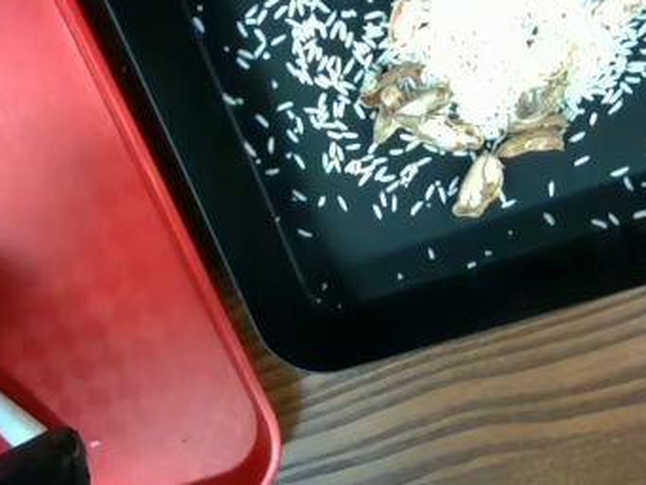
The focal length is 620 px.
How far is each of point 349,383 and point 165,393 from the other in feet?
0.287

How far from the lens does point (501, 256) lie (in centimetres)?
24.8

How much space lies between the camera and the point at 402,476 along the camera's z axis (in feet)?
0.964

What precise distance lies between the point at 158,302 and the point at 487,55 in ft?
0.577

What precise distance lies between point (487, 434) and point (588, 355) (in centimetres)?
5.9

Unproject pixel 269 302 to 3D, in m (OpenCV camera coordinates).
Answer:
(-0.020, 0.024, 0.249)

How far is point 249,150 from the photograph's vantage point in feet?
0.833

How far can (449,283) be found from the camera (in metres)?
0.254

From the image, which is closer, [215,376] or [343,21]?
[343,21]

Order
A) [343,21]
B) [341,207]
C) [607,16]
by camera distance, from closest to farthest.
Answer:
[607,16], [343,21], [341,207]

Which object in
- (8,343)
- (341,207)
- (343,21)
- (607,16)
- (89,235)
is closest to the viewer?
(607,16)

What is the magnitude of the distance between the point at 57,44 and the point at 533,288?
0.694 ft

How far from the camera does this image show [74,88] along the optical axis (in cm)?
25.9

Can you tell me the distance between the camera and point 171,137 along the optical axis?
0.713 ft

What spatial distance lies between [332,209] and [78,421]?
17.0 centimetres

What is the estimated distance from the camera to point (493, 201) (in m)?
0.241

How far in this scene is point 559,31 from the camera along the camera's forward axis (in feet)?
0.696

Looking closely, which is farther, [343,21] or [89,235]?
[89,235]

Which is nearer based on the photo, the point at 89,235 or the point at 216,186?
the point at 216,186

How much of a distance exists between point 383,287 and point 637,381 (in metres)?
0.119

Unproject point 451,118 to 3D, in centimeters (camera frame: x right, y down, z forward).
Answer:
(5.0, -4.7, 23.1)

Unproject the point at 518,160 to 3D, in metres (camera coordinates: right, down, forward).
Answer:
(0.077, -0.032, 0.234)

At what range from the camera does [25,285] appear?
29.4cm
